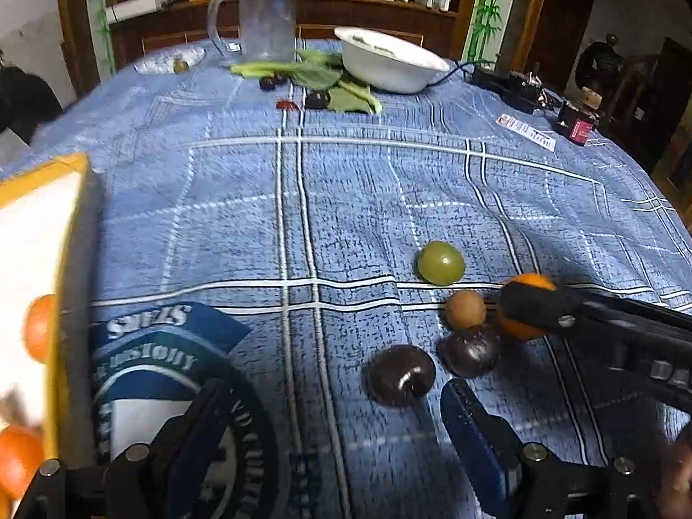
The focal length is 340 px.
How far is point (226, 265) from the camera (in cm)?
18.1
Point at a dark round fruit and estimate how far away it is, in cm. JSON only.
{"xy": [400, 374], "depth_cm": 13.4}
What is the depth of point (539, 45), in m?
2.502
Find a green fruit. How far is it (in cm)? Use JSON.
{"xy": [440, 263], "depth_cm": 17.5}
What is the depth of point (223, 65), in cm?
40.5
